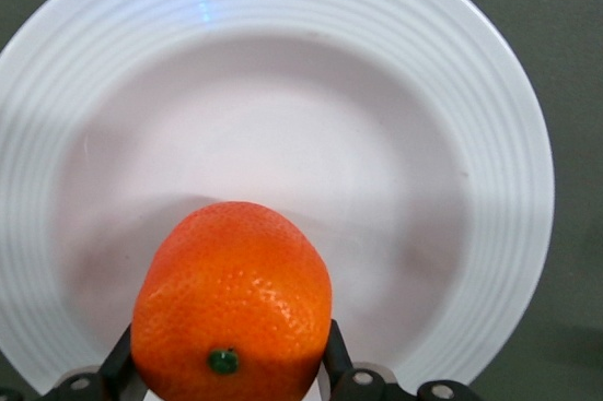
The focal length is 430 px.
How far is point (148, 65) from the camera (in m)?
0.141
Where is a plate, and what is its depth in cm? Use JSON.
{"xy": [303, 73], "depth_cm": 15.6}
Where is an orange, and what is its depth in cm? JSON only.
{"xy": [232, 316], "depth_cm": 11.2}
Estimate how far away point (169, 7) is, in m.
0.132
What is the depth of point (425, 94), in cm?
14.9
